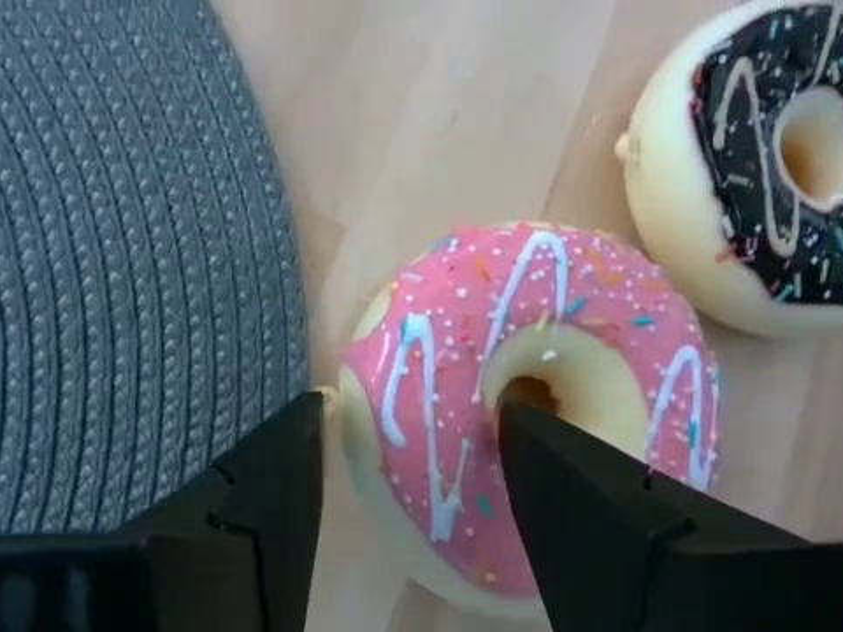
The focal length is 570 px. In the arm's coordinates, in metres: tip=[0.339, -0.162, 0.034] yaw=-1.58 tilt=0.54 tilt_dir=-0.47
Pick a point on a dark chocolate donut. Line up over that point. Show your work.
Dark chocolate donut: pixel (794, 158)
Going straight down, the gripper lands at: (421, 421)
Offset right in the picture ~ 0.097 m
Offset up in the picture ~ 0.063 m
Picture right, in the arm's axes = (cos(yaw), sin(yaw)) = (cos(-1.58), sin(-1.58)) = (-0.009, -1.000)
Picture up, in the arm's axes = (-sin(yaw), cos(yaw)) = (1.000, -0.009)
Move = offset right * picture right + offset up * picture up = 0.097 * (-0.009, -1.000) + 0.063 * (1.000, -0.009) = (0.062, -0.098) m
Target = tip + move = (0.339, -0.162) + (0.062, -0.098) = (0.401, -0.260) m
Distance to move = sqrt(0.062**2 + (-0.098)**2) = 0.116 m
Already lined up (within 0.02 m)? 0.116 >= 0.02, so no
